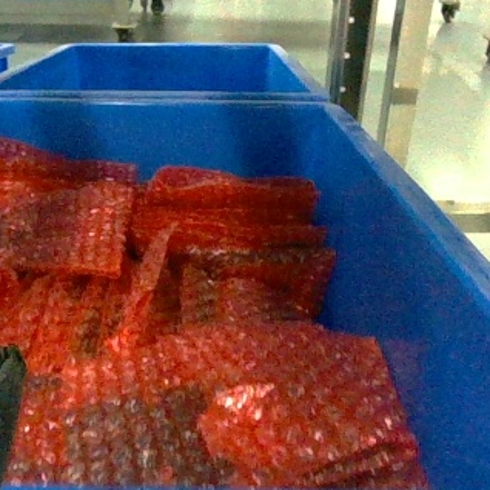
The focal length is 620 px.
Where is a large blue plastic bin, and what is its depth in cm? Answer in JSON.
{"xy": [145, 71], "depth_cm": 100.3}
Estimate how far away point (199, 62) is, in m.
1.000
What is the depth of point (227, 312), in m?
0.403
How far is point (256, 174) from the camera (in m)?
0.583
